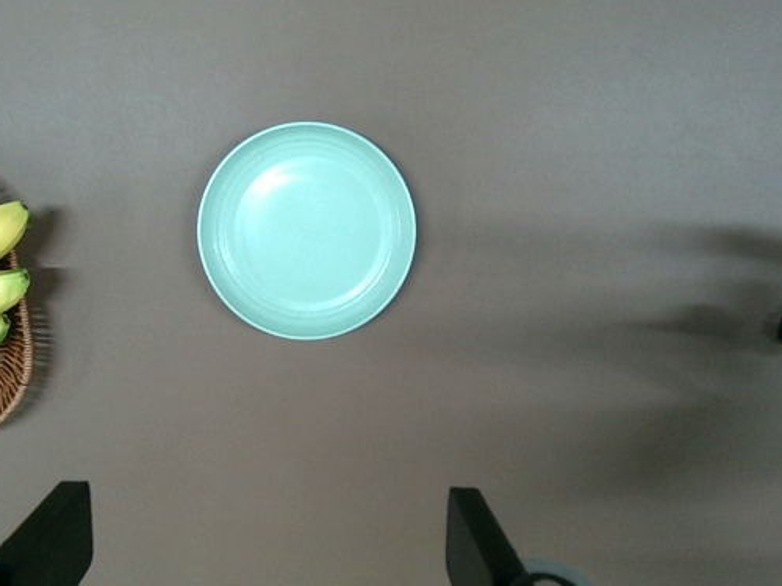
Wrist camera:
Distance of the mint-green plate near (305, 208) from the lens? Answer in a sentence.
The camera is separated from the mint-green plate by 56.6 cm.

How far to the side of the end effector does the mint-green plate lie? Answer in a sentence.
The TCP must translate sideways to align with the mint-green plate, by 0.7 cm to the right.

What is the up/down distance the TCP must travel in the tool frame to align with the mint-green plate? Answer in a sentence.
From the hand camera's perspective, the mint-green plate is offset from the gripper centerline by 10.5 cm up.

